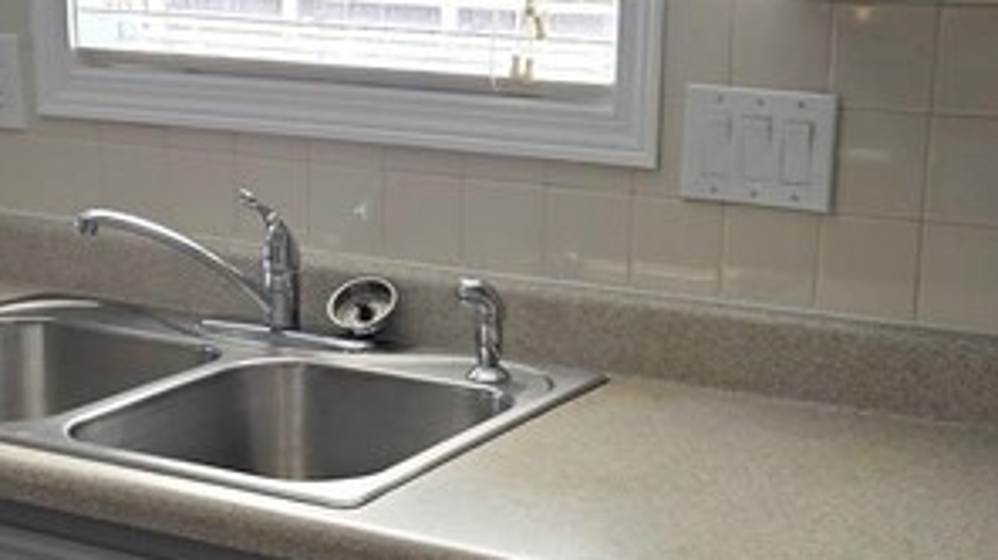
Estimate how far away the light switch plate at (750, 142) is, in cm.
206.6
